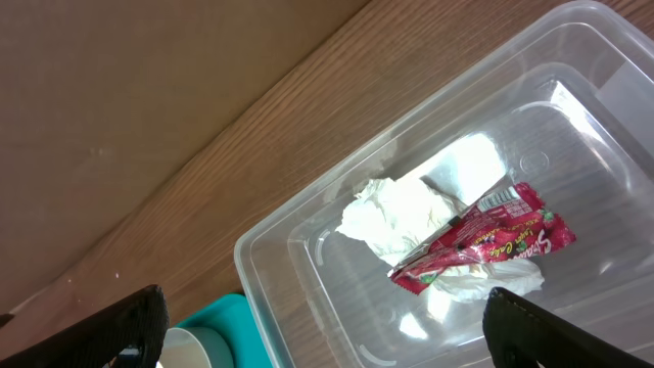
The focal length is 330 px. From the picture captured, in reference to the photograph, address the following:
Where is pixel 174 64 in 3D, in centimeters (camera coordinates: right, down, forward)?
(-14.9, -11.7, 32.8)

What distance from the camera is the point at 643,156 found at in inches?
9.32

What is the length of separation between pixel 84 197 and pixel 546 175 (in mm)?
551

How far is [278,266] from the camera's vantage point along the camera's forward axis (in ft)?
1.321

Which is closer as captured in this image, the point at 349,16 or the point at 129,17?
the point at 129,17

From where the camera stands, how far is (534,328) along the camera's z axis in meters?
0.073

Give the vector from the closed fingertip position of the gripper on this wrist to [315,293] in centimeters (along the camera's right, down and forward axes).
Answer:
(-1.0, 9.0, 27.6)

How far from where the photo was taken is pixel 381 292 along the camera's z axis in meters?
0.334

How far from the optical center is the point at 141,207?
21.48 inches

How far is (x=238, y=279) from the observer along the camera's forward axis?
0.433 meters

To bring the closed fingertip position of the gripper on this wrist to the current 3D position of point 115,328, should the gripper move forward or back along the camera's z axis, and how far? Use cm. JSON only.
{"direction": "back", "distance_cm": 2.2}

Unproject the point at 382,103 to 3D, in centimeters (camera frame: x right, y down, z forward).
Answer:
(6.2, -8.3, 35.0)

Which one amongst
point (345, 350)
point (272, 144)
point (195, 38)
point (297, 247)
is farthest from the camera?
point (272, 144)

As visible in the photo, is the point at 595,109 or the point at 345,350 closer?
the point at 595,109

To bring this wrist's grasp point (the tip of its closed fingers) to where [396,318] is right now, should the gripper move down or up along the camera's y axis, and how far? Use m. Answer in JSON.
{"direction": "down", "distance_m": 0.099}

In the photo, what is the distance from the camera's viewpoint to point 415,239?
286 mm

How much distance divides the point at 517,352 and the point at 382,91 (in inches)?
11.98

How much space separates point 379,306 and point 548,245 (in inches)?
6.45

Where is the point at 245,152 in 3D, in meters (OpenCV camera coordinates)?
(-0.104, -0.039, 0.440)

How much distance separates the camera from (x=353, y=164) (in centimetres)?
25.9

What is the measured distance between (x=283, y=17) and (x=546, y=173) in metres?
0.283

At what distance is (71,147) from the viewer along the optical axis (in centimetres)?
36.5

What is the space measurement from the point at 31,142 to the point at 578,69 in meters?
0.502

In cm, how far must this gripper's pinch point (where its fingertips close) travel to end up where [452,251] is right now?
18.5

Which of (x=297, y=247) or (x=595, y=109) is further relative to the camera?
(x=297, y=247)

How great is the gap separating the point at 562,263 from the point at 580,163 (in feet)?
0.267

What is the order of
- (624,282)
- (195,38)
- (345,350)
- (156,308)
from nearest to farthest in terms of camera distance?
1. (156,308)
2. (624,282)
3. (195,38)
4. (345,350)
